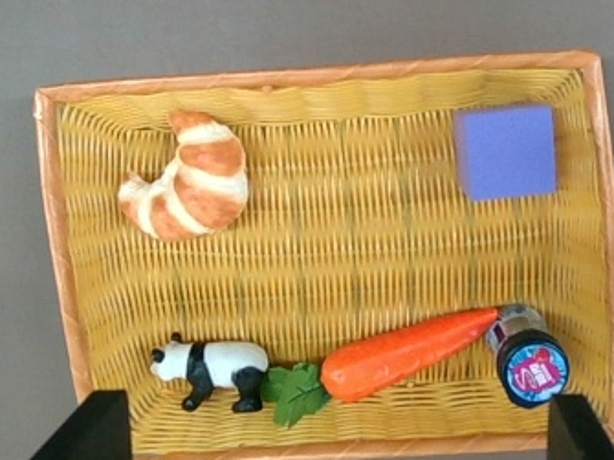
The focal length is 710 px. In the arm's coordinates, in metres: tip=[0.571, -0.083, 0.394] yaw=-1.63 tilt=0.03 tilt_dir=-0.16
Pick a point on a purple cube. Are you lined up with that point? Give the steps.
Purple cube: at (506, 145)
Where the gripper would land: (369, 218)
Error right in the image ~ 0.096 m
Error up in the image ~ 0.057 m
Image right, in the arm's axes = (cos(yaw), sin(yaw)) = (cos(-1.63), sin(-1.63)) = (-0.059, -0.998)
Image up, in the arm's axes = (-sin(yaw), cos(yaw)) = (0.998, -0.059)
Move = error right * image right + error up * image up = 0.096 * (-0.059, -0.998) + 0.057 * (0.998, -0.059) = (0.051, -0.099) m
Goal = tip + move = (0.571, -0.083) + (0.051, -0.099) = (0.622, -0.182) m
Distance to move = sqrt(0.051**2 + (-0.099)**2) = 0.111 m
Lined up (within 0.02 m)? 0.111 >= 0.02, so no
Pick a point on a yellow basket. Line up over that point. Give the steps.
Yellow basket: at (360, 240)
Where the gripper would land: (369, 218)
Error right in the image ~ -0.008 m
Error up in the image ~ -0.018 m
Image right, in the arm's axes = (cos(yaw), sin(yaw)) = (cos(-1.63), sin(-1.63)) = (-0.059, -0.998)
Image up, in the arm's axes = (-sin(yaw), cos(yaw)) = (0.998, -0.059)
Move = error right * image right + error up * image up = -0.008 * (-0.059, -0.998) + (-0.018) * (0.998, -0.059) = (-0.017, 0.009) m
Goal = tip + move = (0.571, -0.083) + (-0.017, 0.009) = (0.554, -0.074) m
Distance to move = sqrt((-0.017)**2 + 0.009**2) = 0.019 m
Already lined up (within 0.02 m)? 0.019 < 0.02, so yes
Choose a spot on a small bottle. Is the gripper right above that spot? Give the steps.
Small bottle: at (530, 360)
Where the gripper would land: (369, 218)
Error right in the image ~ 0.108 m
Error up in the image ~ -0.088 m
Image right, in the arm's axes = (cos(yaw), sin(yaw)) = (cos(-1.63), sin(-1.63)) = (-0.059, -0.998)
Image up, in the arm's axes = (-sin(yaw), cos(yaw)) = (0.998, -0.059)
Move = error right * image right + error up * image up = 0.108 * (-0.059, -0.998) + (-0.088) * (0.998, -0.059) = (-0.094, -0.103) m
Goal = tip + move = (0.571, -0.083) + (-0.094, -0.103) = (0.477, -0.186) m
Distance to move = sqrt((-0.094)**2 + (-0.103)**2) = 0.139 m
Lined up (within 0.02 m)? 0.139 >= 0.02, so no
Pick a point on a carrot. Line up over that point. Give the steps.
Carrot: at (367, 365)
Where the gripper would land: (369, 218)
Error right in the image ~ -0.004 m
Error up in the image ~ -0.108 m
Image right, in the arm's axes = (cos(yaw), sin(yaw)) = (cos(-1.63), sin(-1.63)) = (-0.059, -0.998)
Image up, in the arm's axes = (-sin(yaw), cos(yaw)) = (0.998, -0.059)
Move = error right * image right + error up * image up = -0.004 * (-0.059, -0.998) + (-0.108) * (0.998, -0.059) = (-0.108, 0.010) m
Goal = tip + move = (0.571, -0.083) + (-0.108, 0.010) = (0.463, -0.073) m
Distance to move = sqrt((-0.108)**2 + 0.010**2) = 0.108 m
Already lined up (within 0.02 m)? 0.108 >= 0.02, so no
